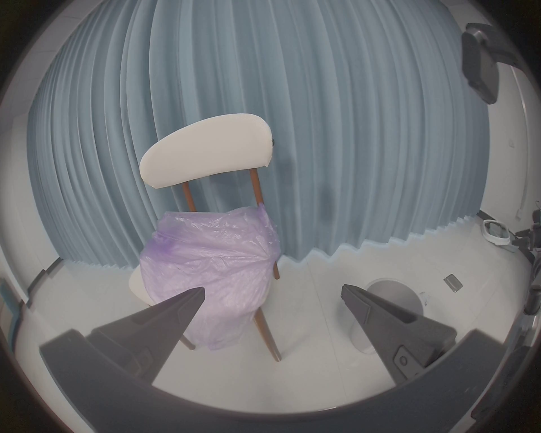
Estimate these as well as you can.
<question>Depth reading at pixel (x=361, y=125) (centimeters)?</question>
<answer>57.6cm</answer>
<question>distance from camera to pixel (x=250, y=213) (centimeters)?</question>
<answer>38.9cm</answer>
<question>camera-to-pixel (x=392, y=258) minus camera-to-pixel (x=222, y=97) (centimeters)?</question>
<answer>22.5cm</answer>
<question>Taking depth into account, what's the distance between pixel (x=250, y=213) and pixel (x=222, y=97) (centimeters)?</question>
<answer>56.0cm</answer>
